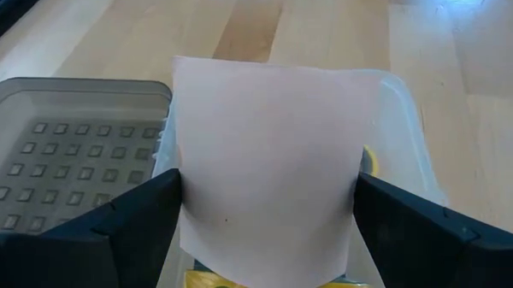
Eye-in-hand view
What's the horizontal offset of the grey studded lid located at column 67, row 151 from the tool tip in this view? Roughly is fine. Spell it out.
Left: thirteen centimetres
What's the approach-axis offset to the grey studded lid located at column 67, row 151 from the fingertips? Roughly is fine. Spell it out.
Eight centimetres
Are the gripper fingertips closer than 4.5 centimetres to the pink square notepad located at column 264, row 165? (Y/N)
Y
